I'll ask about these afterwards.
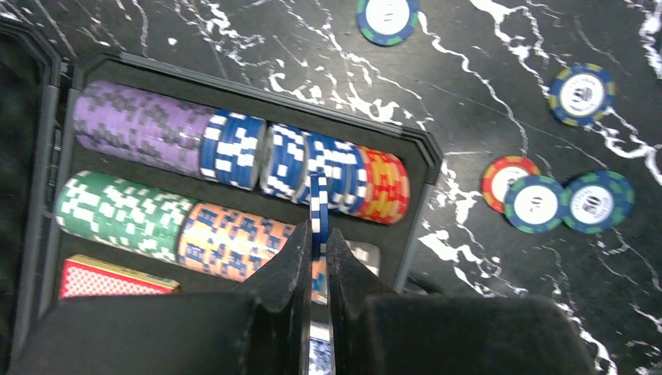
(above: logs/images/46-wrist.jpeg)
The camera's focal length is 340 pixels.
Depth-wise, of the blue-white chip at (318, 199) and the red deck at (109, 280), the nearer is the blue-white chip.
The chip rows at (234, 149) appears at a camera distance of 16.7 cm.
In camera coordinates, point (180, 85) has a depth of 18.2 cm.
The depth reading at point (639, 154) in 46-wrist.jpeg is 22.5 cm.
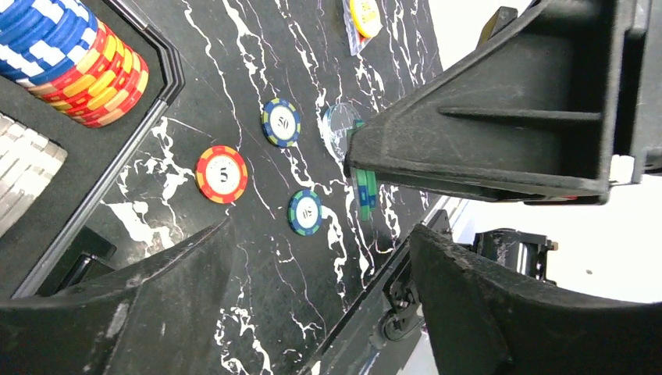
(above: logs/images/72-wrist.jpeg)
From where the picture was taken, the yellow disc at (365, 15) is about 35.5 cm away.
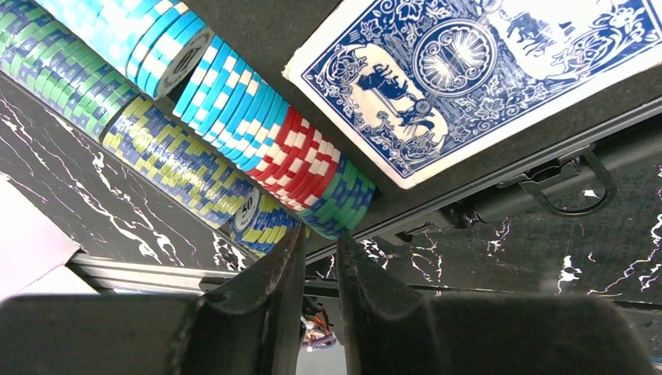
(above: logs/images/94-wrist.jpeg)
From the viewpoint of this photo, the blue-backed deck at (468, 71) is 9.6 cm away.
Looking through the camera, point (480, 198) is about 17.4 cm away.
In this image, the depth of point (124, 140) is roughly 14.9 cm.
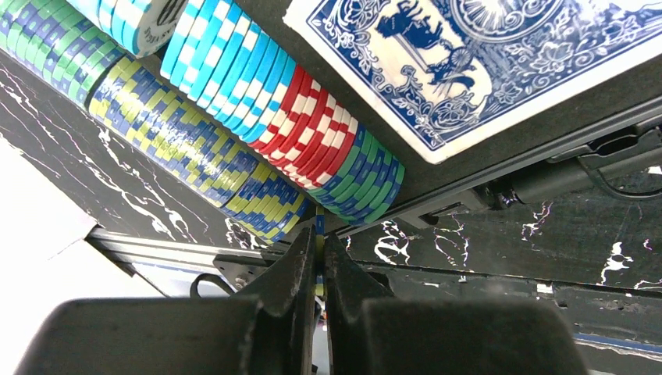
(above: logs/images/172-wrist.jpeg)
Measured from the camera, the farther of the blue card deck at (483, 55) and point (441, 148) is point (441, 148).
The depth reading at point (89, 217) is 43.4 cm.
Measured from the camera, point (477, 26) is 7.7 cm away.
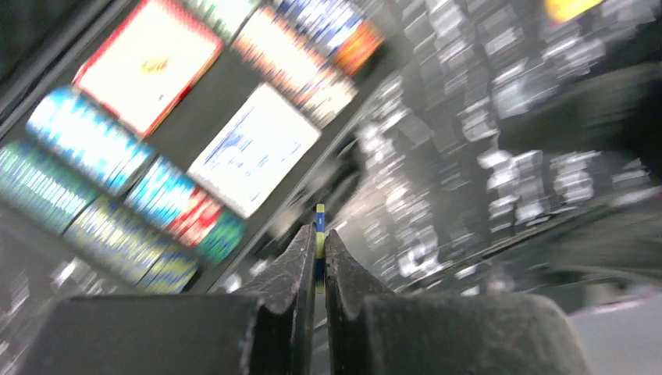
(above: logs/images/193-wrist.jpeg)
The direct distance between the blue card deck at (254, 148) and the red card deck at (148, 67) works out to 10.5 cm.
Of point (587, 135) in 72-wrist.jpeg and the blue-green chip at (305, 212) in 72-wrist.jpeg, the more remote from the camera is the blue-green chip at (305, 212) in 72-wrist.jpeg.
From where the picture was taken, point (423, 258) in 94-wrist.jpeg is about 24.9 cm away.
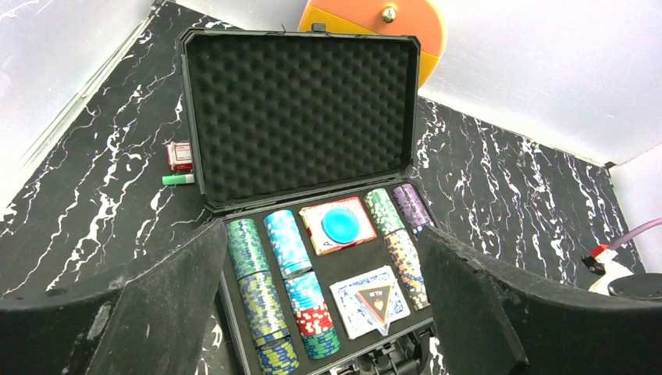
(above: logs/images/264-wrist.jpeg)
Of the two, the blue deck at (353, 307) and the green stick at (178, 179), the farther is the green stick.
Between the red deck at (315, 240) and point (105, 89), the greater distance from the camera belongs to point (105, 89).
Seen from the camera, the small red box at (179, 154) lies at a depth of 47.8 cm.
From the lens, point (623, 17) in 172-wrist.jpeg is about 6.8 cm away.
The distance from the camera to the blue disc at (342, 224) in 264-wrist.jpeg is 44.8 cm.
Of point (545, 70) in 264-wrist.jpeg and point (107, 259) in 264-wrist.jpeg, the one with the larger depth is point (545, 70) in 264-wrist.jpeg.
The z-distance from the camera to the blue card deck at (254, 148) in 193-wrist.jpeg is 29.6 cm.
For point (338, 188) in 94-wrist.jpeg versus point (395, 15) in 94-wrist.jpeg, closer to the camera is point (395, 15) in 94-wrist.jpeg.
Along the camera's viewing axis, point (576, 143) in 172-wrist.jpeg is 9.5 cm out.
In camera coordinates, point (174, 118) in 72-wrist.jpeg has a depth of 21.1 cm.
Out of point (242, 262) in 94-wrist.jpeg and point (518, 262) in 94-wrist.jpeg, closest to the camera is point (518, 262) in 94-wrist.jpeg.
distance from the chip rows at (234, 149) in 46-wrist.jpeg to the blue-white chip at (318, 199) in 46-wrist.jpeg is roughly 5.7 cm
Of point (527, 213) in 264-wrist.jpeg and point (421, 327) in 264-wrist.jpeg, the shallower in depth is point (421, 327) in 264-wrist.jpeg.
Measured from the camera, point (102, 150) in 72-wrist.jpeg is 13.5 cm away.
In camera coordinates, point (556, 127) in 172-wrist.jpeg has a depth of 9.4 cm.
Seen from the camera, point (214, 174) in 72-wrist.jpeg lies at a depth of 22.8 cm.
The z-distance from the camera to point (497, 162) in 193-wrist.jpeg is 42.7 cm.
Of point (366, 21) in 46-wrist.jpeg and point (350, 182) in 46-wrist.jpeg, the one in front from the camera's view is point (350, 182) in 46-wrist.jpeg.
